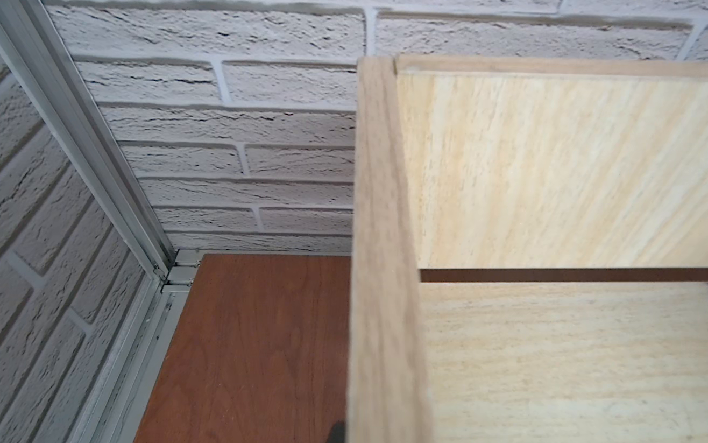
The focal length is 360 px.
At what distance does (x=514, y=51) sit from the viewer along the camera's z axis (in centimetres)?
33.5

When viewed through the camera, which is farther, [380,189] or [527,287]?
[527,287]

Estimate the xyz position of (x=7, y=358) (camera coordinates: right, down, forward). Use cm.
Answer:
(-30.7, 11.3, 34.4)

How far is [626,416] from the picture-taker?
5.75 inches

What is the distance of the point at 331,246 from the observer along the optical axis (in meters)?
0.530

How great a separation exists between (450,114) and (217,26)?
0.305 metres

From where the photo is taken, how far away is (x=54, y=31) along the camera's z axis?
352 mm

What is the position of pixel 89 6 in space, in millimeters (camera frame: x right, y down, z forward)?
(-231, -178, 338)

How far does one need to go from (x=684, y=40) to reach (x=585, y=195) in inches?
13.03

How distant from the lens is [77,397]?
1.395ft

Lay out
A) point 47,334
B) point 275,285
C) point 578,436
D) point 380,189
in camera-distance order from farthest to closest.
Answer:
point 275,285 > point 47,334 > point 578,436 > point 380,189

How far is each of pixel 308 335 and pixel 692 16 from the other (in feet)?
1.615

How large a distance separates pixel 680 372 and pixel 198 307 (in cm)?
46.9

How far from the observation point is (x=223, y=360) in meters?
0.428

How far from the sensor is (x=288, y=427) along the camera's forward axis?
0.380m

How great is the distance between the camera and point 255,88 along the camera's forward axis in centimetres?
37.8

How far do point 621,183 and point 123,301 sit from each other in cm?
55.5

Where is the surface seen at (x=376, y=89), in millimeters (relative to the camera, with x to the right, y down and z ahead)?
(7, -36, 107)

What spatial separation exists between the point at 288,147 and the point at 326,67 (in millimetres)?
103

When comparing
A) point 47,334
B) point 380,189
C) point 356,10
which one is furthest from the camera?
point 47,334

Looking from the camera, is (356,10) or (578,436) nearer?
(578,436)

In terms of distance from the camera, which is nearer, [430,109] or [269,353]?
[430,109]

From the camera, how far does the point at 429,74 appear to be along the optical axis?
0.106m
